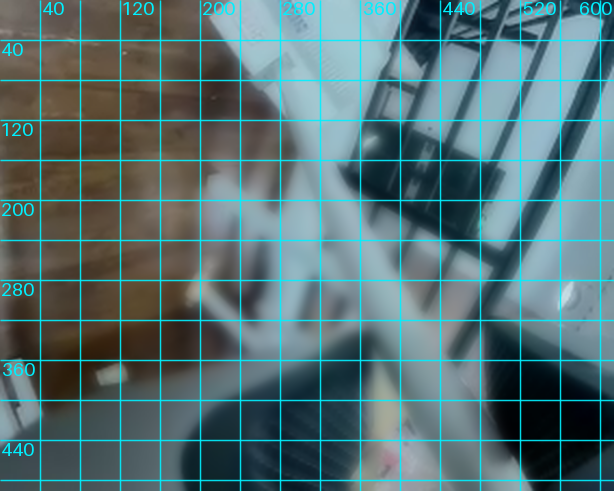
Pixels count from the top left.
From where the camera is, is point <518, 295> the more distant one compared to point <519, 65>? yes
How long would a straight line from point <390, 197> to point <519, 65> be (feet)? 15.0 feet
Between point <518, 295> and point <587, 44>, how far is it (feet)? 15.4 feet
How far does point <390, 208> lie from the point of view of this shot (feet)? 4.0 feet
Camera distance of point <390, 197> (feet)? 4.0 feet
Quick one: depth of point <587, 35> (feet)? 9.5 feet
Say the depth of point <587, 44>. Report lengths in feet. 9.6 feet
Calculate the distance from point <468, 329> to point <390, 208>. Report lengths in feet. 1.8 feet
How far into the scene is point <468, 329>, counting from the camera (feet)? 3.8 feet
